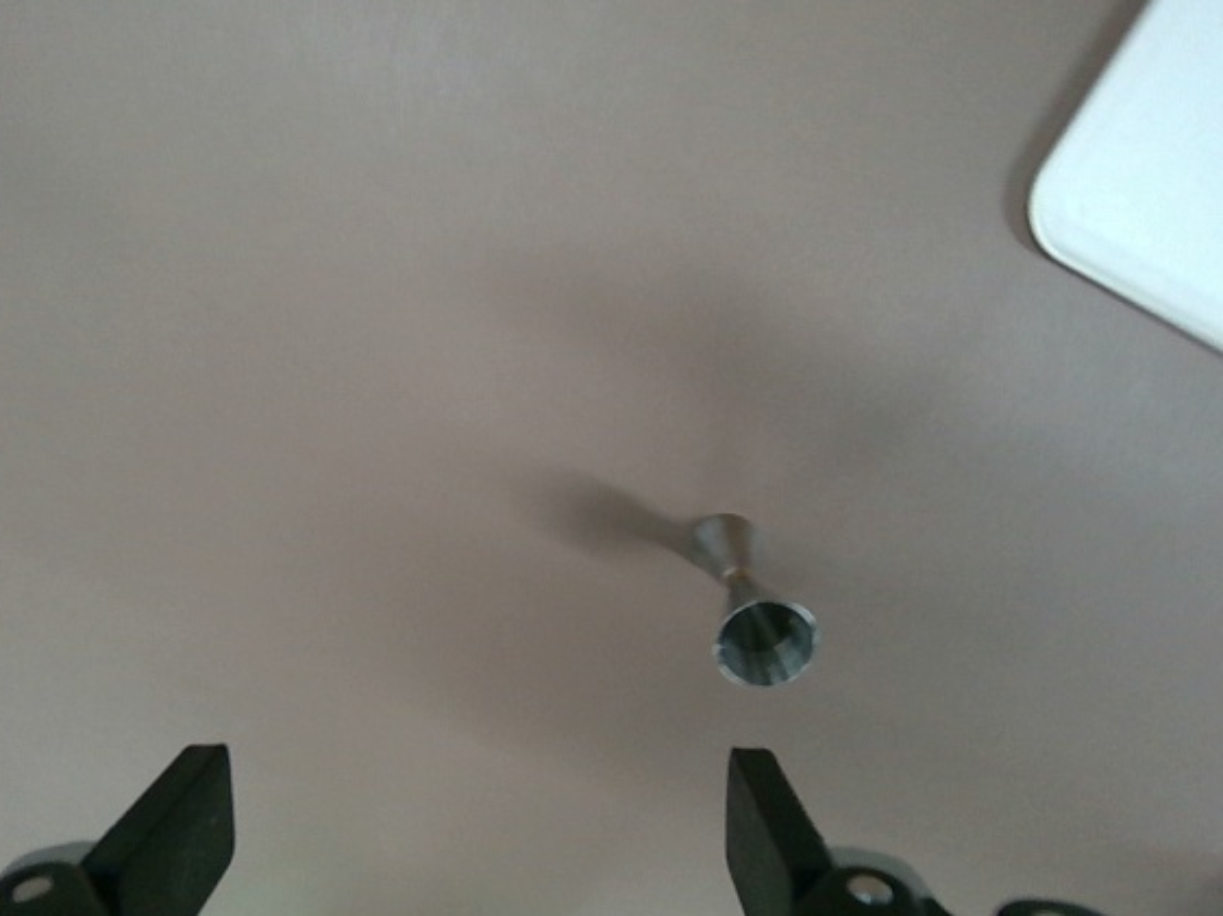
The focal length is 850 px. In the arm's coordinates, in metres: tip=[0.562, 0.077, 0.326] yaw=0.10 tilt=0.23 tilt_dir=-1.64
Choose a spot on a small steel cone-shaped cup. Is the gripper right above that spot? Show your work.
Small steel cone-shaped cup: at (767, 642)
Going straight down, the gripper lands at: (537, 409)
Offset right in the picture ≈ 0.114 m
Offset up in the picture ≈ -0.091 m
Picture right, in the arm's axes = (cos(yaw), sin(yaw)) = (cos(0.10), sin(0.10)) = (0.995, 0.100)
Picture up, in the arm's axes = (-sin(yaw), cos(yaw)) = (-0.100, 0.995)
Move = offset right × picture right + offset up × picture up = 0.114 × (0.995, 0.100) + (-0.091) × (-0.100, 0.995) = (0.123, -0.079) m
New position = tip + move = (0.562, 0.077) + (0.123, -0.079) = (0.685, -0.002) m
Length of the move = √(0.123² + (-0.079)²) = 0.146 m
Lined up (within 0.02 m)? 0.146 ≥ 0.02, so no
